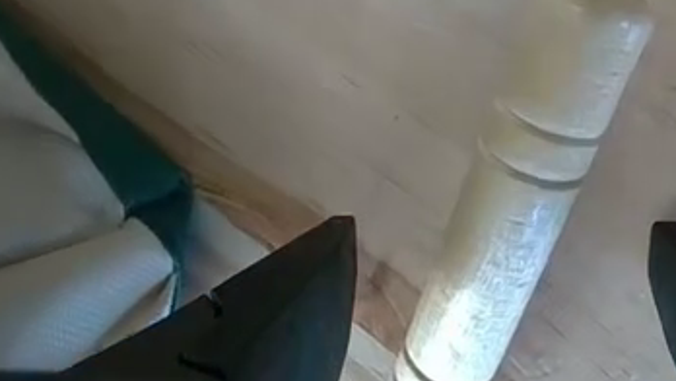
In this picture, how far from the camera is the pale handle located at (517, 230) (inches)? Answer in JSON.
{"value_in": 3.7}

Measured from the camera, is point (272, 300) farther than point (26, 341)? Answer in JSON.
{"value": false}

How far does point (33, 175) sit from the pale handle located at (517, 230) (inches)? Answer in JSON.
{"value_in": 3.5}

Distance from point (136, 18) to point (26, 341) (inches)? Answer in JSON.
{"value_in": 2.8}

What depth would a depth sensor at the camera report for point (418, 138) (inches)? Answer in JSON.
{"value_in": 4.8}

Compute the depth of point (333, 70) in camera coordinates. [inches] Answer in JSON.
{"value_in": 5.0}

